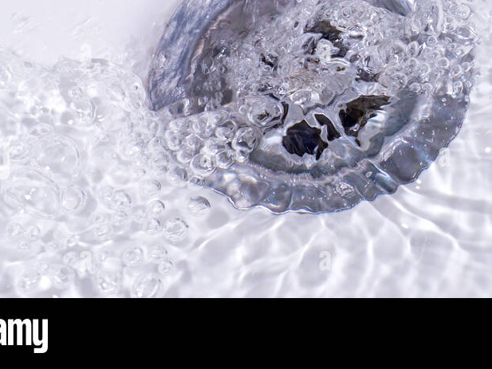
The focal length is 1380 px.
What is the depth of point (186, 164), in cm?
27.3
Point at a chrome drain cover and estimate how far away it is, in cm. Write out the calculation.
Position in the image: (315, 75)
Opposite edges: (156, 109), (474, 31)
Size in pixels = sqrt((474 - 156)^2 + (109 - 31)^2) = 327 px
Actual size ≈ 6.9 cm
Depth = focal length * actual size / size in pixels = 1380 * 6.9 / 327 = 29.1 cm
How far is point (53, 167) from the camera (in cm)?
26.6
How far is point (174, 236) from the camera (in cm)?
25.9
